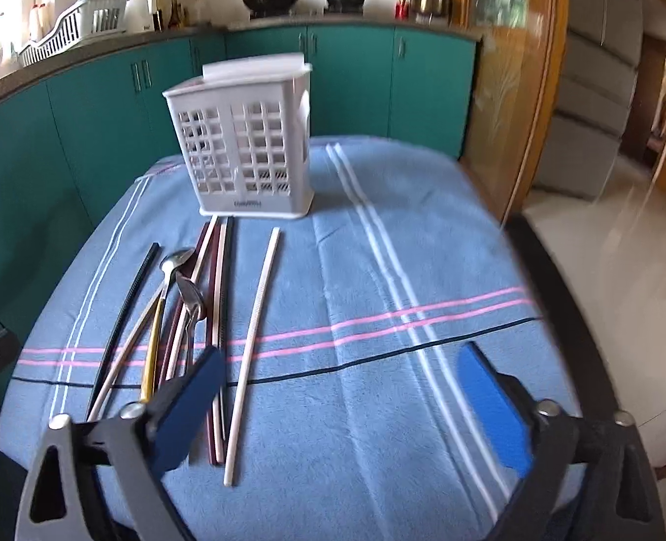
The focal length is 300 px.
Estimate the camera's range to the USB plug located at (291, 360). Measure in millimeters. can't see any USB plug
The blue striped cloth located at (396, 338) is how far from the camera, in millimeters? 217
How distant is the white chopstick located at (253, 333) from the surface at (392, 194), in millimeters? 233
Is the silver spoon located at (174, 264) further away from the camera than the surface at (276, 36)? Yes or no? no
